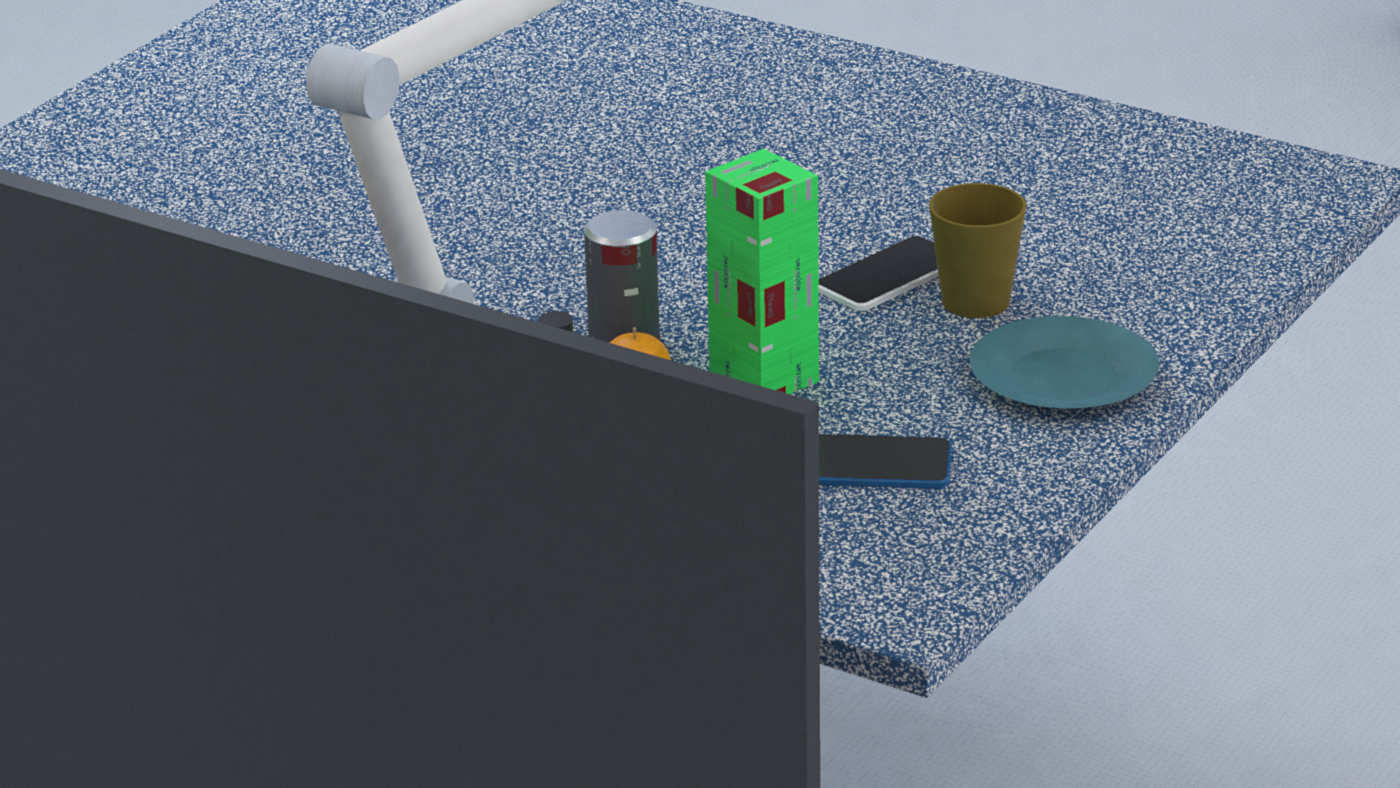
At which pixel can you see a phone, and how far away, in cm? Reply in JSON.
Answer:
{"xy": [884, 461], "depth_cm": 332.3}

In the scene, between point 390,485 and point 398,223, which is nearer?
point 390,485

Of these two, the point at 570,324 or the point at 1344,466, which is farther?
the point at 1344,466

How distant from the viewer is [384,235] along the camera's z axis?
3.302 metres

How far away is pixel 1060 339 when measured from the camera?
3.506 meters

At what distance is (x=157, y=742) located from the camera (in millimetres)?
3283

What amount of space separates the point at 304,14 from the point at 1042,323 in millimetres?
1061

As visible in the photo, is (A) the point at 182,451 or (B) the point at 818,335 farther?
(B) the point at 818,335

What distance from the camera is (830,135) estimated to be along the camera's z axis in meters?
3.902

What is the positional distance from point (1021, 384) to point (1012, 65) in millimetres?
2352

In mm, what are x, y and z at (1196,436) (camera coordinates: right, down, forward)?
(619, 53, 4783)

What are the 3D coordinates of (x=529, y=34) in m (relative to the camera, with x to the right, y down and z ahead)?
(-0.184, -0.387, 4.130)

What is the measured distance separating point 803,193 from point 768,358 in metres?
0.155

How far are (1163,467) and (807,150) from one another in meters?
1.022

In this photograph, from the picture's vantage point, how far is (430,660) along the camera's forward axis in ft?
10.019

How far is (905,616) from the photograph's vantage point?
10.254ft

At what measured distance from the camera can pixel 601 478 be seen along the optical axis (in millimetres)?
2866

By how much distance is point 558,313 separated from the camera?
3.292 m
